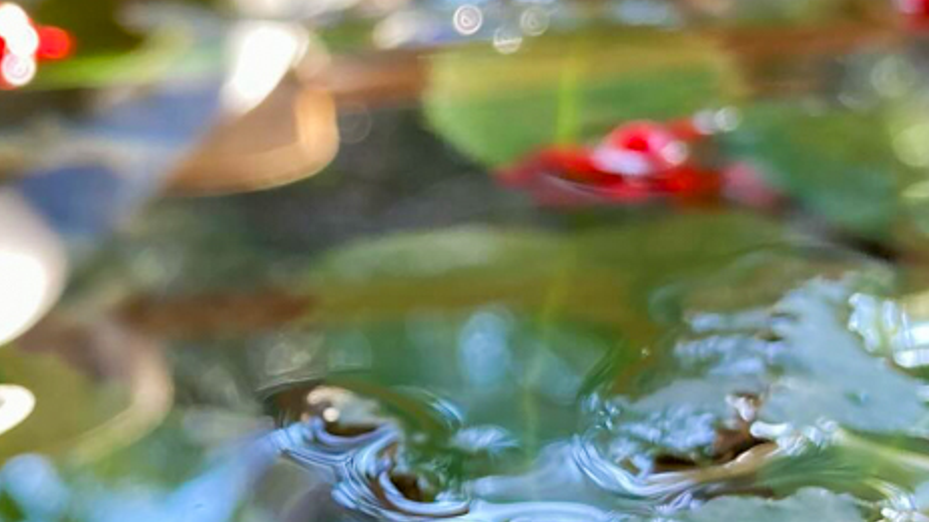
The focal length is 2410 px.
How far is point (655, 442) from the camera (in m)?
0.321
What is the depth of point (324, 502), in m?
0.313
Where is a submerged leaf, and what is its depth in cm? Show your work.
Pixel: (572, 91)
Edge pixels: (424, 111), (733, 67)
Size in the image = √((733 − 424)² + (111 − 67)²) = 312 px
Physical size ≈ 6.1 cm
Depth = focal length × physical size / size in the image = 2410 × 6.1 / 312 = 47.1 cm
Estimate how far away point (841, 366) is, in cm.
33.4
